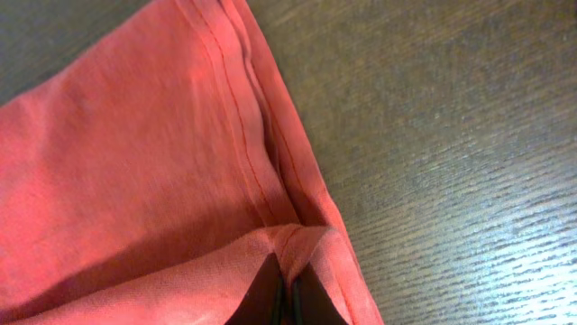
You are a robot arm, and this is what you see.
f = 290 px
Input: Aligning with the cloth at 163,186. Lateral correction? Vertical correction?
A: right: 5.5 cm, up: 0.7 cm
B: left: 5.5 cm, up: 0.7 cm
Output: B
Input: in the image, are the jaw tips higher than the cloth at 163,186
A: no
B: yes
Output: A
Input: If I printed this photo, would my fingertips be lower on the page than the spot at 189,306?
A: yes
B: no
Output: B
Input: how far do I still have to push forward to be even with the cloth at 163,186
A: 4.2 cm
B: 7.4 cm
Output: A
